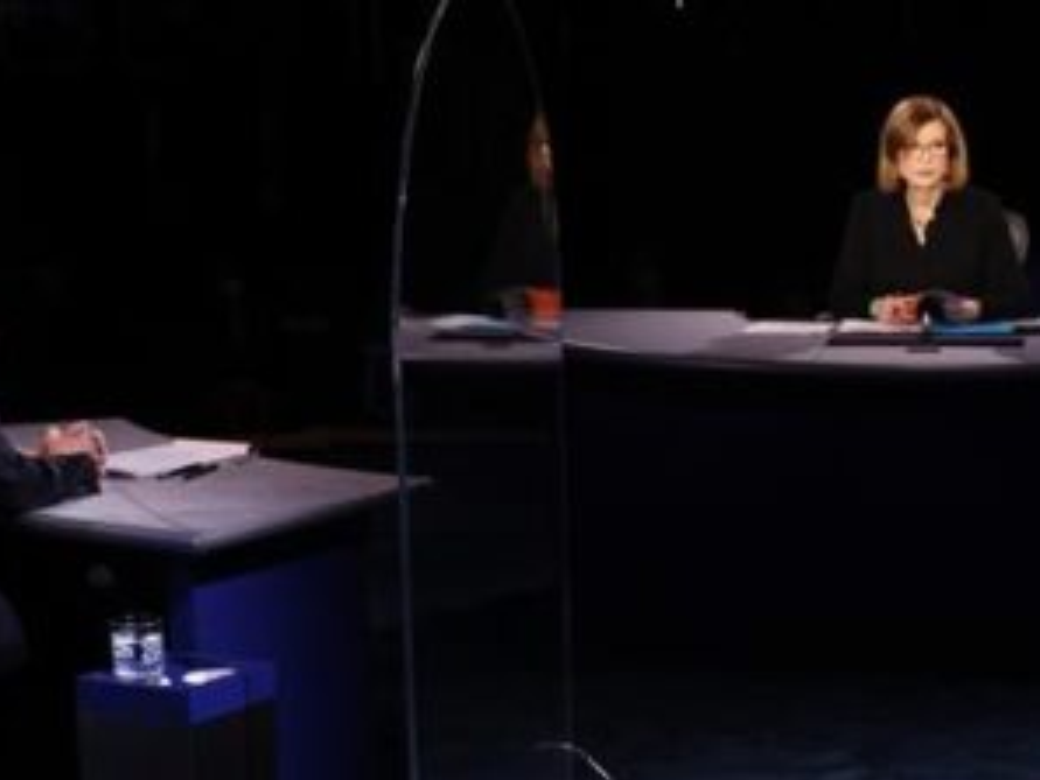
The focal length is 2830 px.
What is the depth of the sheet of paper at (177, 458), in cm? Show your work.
Opposite edges: (103, 468), (251, 446)
True span ≈ 30.6 cm
Span in the image = √((251 - 103)² + (468 - 446)²) = 150 px
Distance from the camera = focal length × true span / span in the image = 2830 × 30.6 / 150 = 577.3 cm
